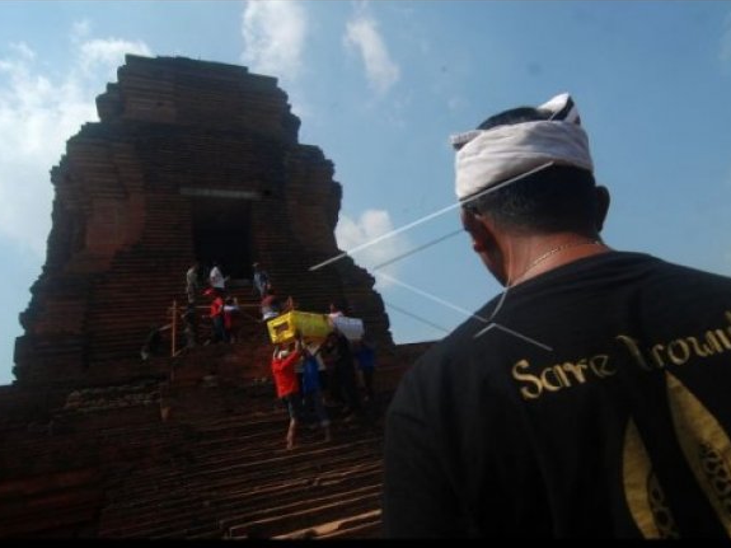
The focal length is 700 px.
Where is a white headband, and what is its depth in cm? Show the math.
Location: (520, 148)
Endpoints: (455, 169), (581, 127)
Apparent span = sqrt((581 - 455)**2 + (169 - 127)**2) = 133 px
Actual span ~ 18.7 cm
Distance from the camera = focal length * actual span / apparent span = 700 * 18.7 / 133 = 98.4 cm
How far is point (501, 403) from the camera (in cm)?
82.9
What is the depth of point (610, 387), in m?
0.83
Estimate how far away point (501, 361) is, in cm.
84.5
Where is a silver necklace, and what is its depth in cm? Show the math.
Location: (553, 252)
Endpoints: (511, 282), (594, 239)
Apparent span = sqrt((594 - 511)**2 + (282 - 239)**2) = 93 px
Actual span ~ 12.5 cm
Distance from the camera = focal length * actual span / apparent span = 700 * 12.5 / 93 = 94.1 cm
